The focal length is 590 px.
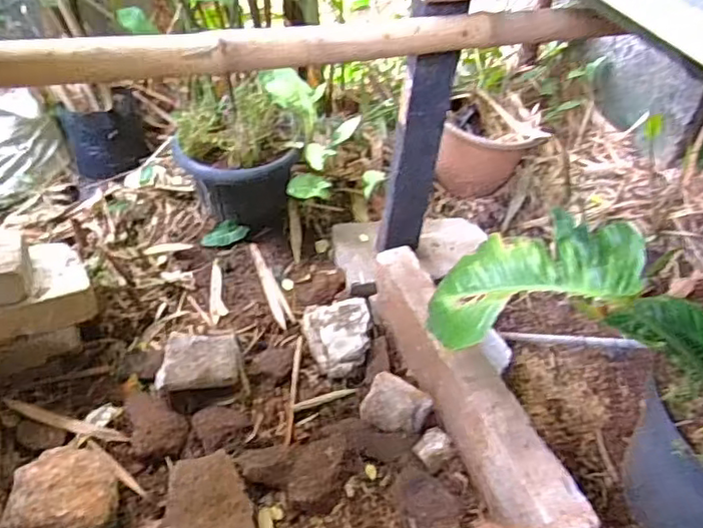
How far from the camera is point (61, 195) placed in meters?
1.392

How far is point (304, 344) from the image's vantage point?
115.6 cm

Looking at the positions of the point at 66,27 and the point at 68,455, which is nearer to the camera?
the point at 68,455

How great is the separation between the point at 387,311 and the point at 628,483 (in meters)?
0.515

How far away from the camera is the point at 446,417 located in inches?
40.87

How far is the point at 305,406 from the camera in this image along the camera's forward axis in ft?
3.507

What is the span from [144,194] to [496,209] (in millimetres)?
879

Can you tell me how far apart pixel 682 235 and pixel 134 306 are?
1.267 m

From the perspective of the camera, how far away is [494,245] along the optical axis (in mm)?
920

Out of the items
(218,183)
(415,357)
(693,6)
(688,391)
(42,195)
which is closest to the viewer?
(693,6)

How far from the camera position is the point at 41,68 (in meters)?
0.746

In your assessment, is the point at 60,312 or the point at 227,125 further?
the point at 227,125

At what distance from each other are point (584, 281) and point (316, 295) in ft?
1.882

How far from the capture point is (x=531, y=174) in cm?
159.3

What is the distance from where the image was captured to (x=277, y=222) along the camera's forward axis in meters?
1.369

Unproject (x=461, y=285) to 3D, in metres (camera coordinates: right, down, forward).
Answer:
(0.170, 0.032, 0.925)

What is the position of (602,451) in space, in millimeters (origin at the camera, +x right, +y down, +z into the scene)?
(463, 346, 1119)

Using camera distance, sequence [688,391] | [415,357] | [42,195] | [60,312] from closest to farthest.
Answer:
[688,391]
[60,312]
[415,357]
[42,195]

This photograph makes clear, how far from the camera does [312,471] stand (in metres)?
0.953

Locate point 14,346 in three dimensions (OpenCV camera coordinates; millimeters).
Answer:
(-569, 139, 993)

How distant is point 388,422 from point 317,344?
0.207m
